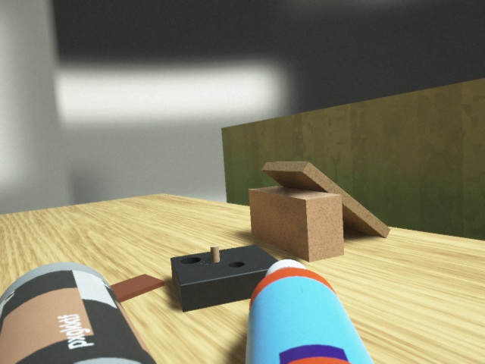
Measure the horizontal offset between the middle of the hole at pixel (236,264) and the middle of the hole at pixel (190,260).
4.5 cm.
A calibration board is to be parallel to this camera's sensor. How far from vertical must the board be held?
5°.
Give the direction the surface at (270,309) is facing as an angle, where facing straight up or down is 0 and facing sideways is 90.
32°.
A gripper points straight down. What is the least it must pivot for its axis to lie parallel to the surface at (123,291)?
89°.
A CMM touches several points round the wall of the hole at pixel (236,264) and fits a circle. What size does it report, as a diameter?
1.4 cm.
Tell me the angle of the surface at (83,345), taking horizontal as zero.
12°.
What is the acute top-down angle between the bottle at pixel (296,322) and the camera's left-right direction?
87°.
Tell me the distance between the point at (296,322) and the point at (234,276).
13.4 cm.
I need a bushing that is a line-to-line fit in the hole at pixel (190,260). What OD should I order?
1.8 cm.
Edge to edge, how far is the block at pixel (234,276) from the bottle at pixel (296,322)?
3.4 cm.
